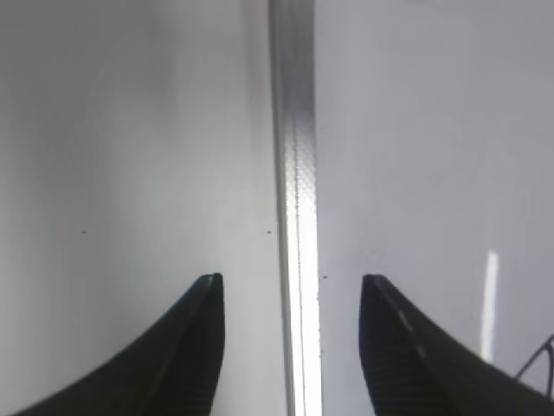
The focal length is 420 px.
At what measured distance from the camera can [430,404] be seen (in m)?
0.070

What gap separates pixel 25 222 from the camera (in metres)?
0.210

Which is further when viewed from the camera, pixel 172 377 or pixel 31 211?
pixel 31 211

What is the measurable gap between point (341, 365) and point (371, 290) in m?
0.169

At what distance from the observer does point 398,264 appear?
24.9cm

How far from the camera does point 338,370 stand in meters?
0.257

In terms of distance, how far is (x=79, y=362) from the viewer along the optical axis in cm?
23.0

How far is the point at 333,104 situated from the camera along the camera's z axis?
222mm

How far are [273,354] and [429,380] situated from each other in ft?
0.629

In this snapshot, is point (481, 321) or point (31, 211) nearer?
point (31, 211)

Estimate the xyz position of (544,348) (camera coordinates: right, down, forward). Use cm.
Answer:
(17.5, 10.1, 28.0)

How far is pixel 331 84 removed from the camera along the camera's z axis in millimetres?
219

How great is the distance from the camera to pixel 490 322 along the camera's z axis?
0.269m

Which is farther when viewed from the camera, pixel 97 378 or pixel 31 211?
pixel 31 211

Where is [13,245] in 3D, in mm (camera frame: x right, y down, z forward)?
(-130, 26, 212)

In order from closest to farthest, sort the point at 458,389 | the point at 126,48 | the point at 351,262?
1. the point at 458,389
2. the point at 126,48
3. the point at 351,262

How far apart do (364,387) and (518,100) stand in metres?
0.190

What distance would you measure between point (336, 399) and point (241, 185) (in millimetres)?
145

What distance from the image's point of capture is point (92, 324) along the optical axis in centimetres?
22.7

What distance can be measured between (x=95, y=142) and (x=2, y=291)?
0.089 m

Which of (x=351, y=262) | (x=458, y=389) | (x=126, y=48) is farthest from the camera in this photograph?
(x=351, y=262)

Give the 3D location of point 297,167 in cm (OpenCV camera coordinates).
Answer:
(1.1, -1.4, 22.6)

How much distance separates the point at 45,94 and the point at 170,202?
0.076 meters
